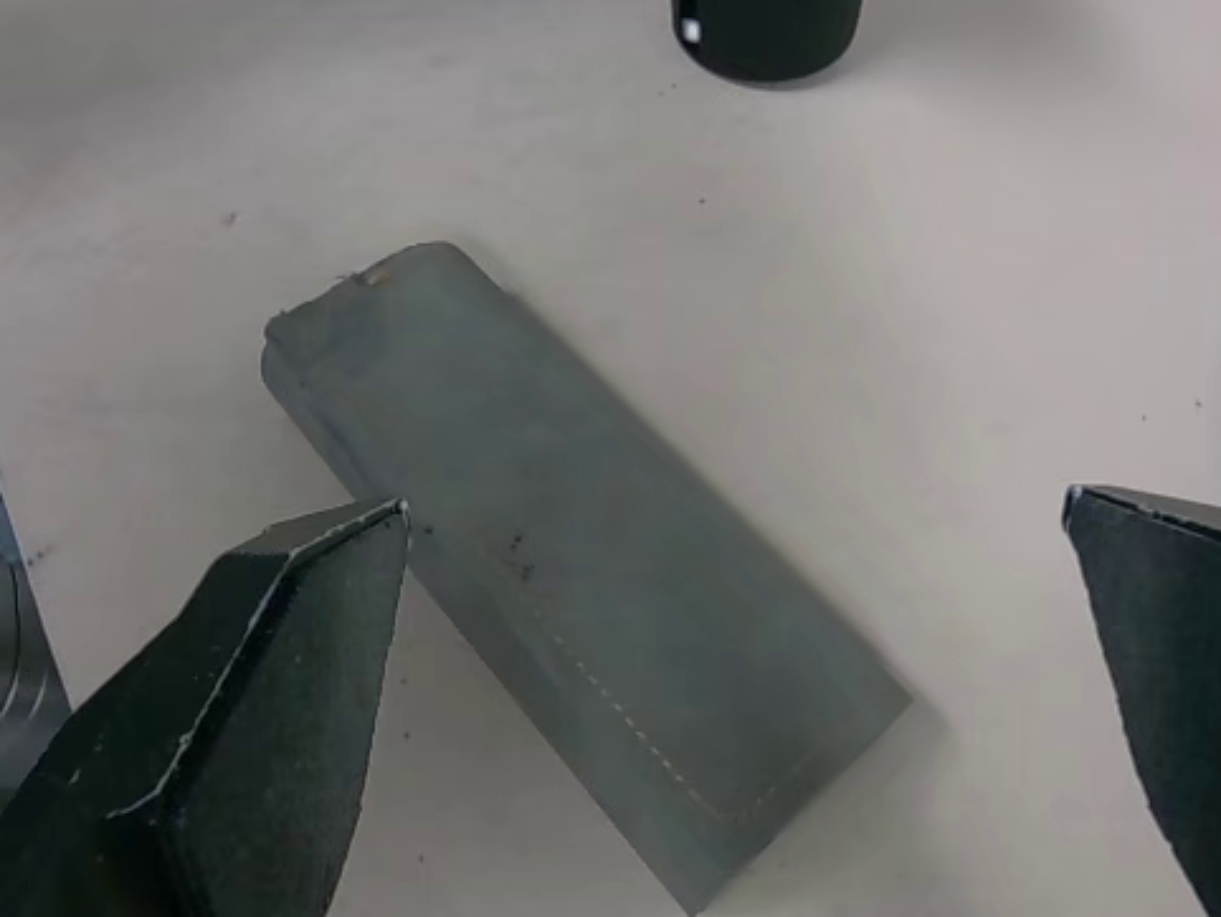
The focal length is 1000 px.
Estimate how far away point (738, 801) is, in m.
0.170
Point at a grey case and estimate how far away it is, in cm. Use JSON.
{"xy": [682, 670], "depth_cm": 18.3}
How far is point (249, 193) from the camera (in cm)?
26.5
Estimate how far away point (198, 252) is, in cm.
25.6
